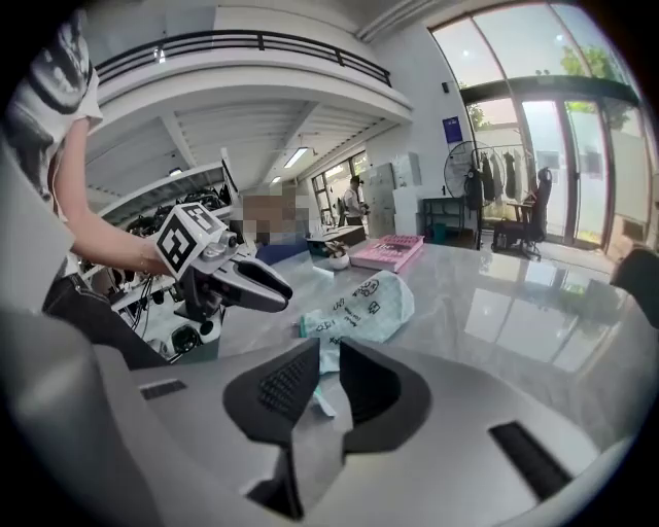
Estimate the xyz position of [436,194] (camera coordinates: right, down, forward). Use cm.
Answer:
(202.3, -125.5, 248.4)

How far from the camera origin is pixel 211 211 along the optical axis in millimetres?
1099

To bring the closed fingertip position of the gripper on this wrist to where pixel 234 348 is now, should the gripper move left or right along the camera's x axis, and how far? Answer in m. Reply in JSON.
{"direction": "left", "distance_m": 0.179}

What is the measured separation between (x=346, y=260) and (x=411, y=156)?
3127mm

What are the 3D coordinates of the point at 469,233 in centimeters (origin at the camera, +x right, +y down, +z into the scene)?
(248.9, -47.7, 220.1)

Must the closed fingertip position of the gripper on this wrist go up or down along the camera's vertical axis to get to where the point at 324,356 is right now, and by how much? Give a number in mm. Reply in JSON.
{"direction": "down", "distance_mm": 77}

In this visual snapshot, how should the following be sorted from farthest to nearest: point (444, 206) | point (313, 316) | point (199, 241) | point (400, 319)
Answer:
point (444, 206)
point (313, 316)
point (400, 319)
point (199, 241)

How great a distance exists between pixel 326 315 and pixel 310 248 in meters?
0.474

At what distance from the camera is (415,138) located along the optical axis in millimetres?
2305

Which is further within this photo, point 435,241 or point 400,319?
point 435,241

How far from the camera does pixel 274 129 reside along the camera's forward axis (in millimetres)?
2222

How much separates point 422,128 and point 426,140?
258mm

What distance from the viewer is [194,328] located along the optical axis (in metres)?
1.274

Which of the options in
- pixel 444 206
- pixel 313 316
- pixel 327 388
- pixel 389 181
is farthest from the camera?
pixel 389 181

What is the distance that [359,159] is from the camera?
12.164ft

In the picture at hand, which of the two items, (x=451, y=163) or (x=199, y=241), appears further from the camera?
(x=451, y=163)

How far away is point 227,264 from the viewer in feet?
0.630

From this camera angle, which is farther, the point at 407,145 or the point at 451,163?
the point at 407,145

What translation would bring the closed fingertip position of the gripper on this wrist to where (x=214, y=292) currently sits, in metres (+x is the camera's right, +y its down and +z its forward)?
(-0.144, -0.010, 0.067)

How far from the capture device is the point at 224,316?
36.5 centimetres

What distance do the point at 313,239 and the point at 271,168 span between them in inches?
163.81

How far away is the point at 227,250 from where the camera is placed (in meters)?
0.202

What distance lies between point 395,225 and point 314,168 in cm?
321.9

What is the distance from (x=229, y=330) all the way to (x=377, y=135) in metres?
4.165

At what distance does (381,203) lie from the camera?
3.225m

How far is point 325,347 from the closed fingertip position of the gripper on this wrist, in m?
0.115

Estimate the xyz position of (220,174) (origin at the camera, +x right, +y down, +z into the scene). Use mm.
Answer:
(-1123, -880, 1282)
